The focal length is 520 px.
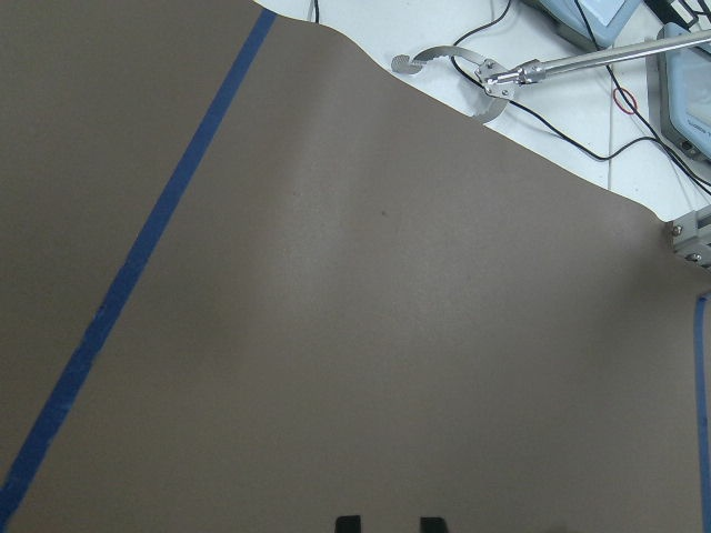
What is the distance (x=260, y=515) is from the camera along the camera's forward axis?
9.56 inches

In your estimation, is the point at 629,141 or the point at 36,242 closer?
the point at 36,242

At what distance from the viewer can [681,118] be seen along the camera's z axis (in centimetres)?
66.4

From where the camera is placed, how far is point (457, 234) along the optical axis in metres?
0.352

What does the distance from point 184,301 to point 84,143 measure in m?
0.102

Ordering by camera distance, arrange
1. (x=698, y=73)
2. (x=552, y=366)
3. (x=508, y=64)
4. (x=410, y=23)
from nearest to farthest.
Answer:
(x=552, y=366) < (x=410, y=23) < (x=508, y=64) < (x=698, y=73)

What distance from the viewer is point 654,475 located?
34.1 cm

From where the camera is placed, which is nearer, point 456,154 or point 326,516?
point 326,516

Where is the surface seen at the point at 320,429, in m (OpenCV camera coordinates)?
(-0.018, 0.083, 0.268)

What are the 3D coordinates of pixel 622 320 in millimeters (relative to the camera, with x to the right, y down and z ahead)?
(197, 38, 382)

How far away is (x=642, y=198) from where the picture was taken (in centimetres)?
61.8

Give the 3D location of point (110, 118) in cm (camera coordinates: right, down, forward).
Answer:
(-13.6, -8.4, 28.6)

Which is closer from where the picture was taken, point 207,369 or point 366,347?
point 207,369

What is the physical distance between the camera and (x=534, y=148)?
0.577m

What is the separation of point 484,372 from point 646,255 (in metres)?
0.198

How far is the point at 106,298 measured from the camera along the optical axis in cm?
25.2

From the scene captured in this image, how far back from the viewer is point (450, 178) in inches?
14.49

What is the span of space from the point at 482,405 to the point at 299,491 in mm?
121

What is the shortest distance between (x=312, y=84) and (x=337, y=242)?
11.7 cm

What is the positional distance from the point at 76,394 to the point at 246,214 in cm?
12.6

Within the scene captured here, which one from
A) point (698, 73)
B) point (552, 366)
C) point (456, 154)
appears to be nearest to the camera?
point (552, 366)

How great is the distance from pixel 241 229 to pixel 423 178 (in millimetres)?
136

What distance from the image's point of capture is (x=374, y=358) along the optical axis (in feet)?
0.967
